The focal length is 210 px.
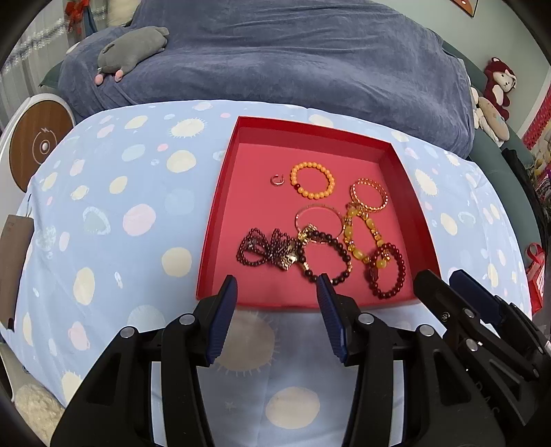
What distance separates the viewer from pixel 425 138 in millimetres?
780

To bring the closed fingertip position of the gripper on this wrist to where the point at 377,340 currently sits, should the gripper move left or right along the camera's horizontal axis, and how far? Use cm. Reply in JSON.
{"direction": "right", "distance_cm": 3.7}

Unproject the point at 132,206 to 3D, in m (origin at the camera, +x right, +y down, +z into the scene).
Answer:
(-0.186, -0.023, 0.230)

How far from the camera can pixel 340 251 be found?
0.23 m

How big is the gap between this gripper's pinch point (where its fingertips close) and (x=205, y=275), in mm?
70

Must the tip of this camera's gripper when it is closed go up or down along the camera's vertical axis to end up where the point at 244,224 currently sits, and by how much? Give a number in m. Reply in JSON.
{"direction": "up", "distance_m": 0.034}

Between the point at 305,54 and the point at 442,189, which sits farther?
the point at 305,54

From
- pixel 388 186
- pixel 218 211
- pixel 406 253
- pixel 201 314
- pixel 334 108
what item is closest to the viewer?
pixel 201 314

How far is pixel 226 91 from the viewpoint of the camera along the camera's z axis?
2.243ft

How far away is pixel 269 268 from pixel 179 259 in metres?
0.10

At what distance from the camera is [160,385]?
5.25 inches

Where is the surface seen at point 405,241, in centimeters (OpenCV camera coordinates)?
(17.2, 2.4, 24.3)

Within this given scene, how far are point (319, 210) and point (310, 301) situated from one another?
11.3 centimetres

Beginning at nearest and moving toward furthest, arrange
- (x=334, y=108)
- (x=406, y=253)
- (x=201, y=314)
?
(x=201, y=314) → (x=406, y=253) → (x=334, y=108)

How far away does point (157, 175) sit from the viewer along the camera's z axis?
26.0 centimetres

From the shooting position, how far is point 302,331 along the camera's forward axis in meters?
0.18

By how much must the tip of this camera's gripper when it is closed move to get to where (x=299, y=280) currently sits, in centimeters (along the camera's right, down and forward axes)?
(2.4, 2.3, 7.9)

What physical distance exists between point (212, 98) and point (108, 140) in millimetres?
523

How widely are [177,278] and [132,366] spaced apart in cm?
15.5

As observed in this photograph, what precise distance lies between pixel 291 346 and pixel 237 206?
0.16 meters

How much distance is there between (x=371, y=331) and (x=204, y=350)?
6.2 centimetres

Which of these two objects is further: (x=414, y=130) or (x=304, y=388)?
(x=414, y=130)

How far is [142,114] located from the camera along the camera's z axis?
1.136ft

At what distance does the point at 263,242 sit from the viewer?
0.717 ft

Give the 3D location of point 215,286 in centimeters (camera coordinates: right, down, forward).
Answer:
(-5.9, 6.2, 19.5)

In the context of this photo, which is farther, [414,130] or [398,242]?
[414,130]

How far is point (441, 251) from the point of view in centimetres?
24.9
